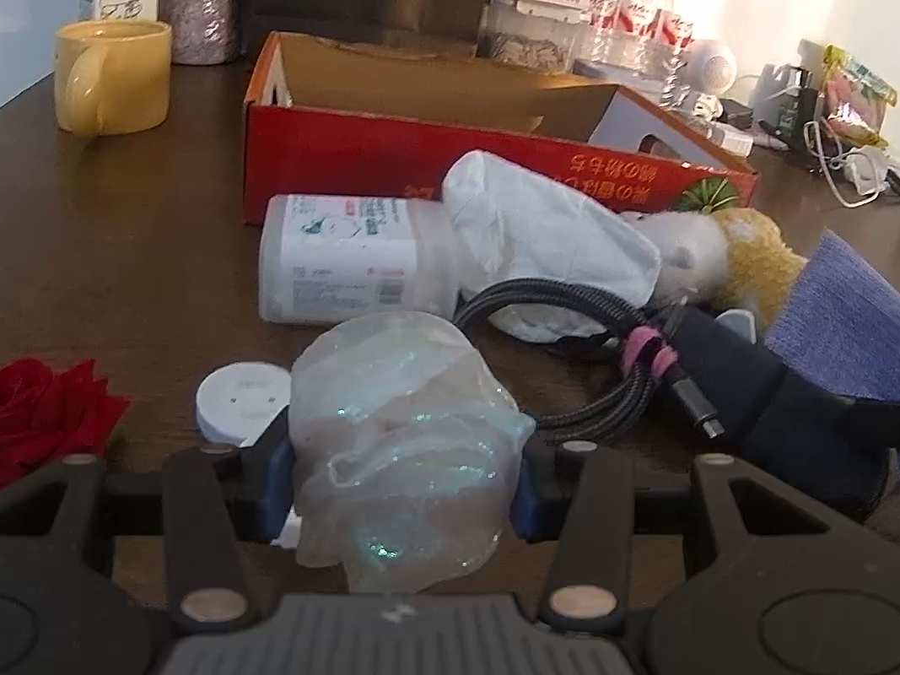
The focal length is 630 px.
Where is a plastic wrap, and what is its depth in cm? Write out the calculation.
Location: (406, 435)
Edges: (297, 459), (523, 443)
Span in the image = √((523 − 297)² + (459 − 443)²) = 227 px
Real span ≈ 4.3 cm
Distance from the camera = focal length × real span ÷ span in the image = 630 × 4.3 ÷ 227 = 11.9 cm
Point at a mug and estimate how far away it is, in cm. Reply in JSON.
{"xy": [111, 67], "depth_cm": 40.6}
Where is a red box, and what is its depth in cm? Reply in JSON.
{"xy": [336, 120], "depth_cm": 31.6}
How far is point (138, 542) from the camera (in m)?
0.16
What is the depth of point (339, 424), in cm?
11.5
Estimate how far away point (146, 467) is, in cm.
19.1
